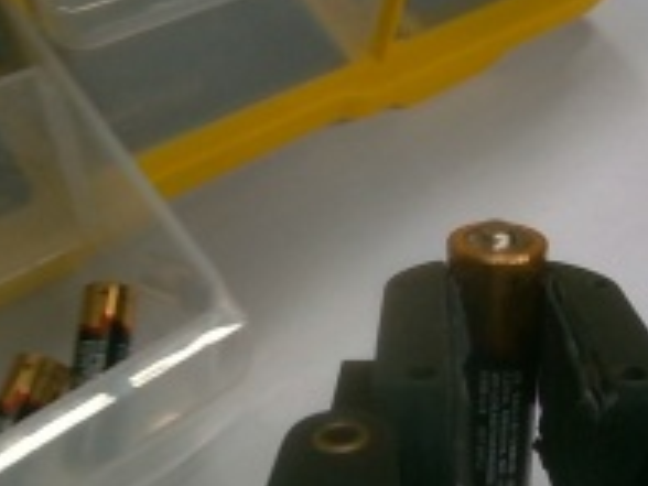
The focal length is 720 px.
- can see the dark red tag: nope
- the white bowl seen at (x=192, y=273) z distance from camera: not in this picture
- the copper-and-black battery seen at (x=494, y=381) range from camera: 8.9 centimetres
